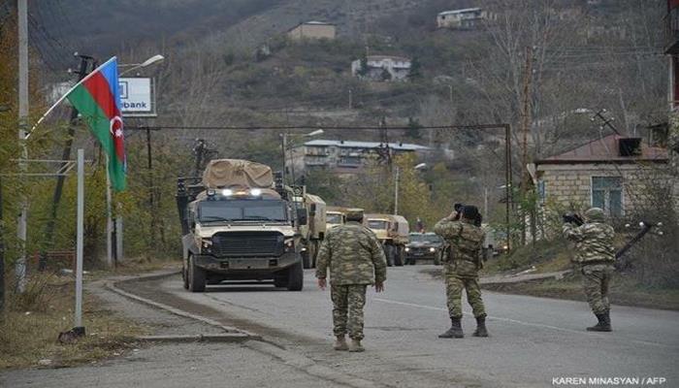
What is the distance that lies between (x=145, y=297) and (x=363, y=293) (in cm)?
1366

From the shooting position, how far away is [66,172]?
2020cm

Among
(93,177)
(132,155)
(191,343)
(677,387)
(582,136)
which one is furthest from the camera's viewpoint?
(582,136)

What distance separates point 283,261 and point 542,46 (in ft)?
119

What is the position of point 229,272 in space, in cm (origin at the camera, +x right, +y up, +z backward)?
(-265, -188, -2991)

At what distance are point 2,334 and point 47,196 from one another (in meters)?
14.6

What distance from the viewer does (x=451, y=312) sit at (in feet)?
53.9

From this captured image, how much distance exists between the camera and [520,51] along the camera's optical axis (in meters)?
62.6

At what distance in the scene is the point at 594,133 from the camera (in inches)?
2955

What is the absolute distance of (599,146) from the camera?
160 feet

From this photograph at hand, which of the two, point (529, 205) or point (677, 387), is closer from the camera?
point (677, 387)

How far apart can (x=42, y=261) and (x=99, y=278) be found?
4.14m

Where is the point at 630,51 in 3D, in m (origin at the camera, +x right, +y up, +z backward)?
(16.45, 8.04, -70.38)

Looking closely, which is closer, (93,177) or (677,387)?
(677,387)

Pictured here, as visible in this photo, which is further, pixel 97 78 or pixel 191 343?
pixel 97 78

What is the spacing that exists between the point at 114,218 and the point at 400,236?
851 inches

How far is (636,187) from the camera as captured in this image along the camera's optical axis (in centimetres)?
3175

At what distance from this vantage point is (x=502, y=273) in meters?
41.0

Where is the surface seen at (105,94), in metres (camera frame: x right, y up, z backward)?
(-4.23, 1.80, -22.45)

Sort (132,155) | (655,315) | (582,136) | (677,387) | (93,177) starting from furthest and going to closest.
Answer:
(582,136), (132,155), (93,177), (655,315), (677,387)

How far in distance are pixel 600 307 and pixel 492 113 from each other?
164 ft

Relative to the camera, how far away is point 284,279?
31.2 m

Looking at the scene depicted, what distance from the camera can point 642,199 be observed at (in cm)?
2939
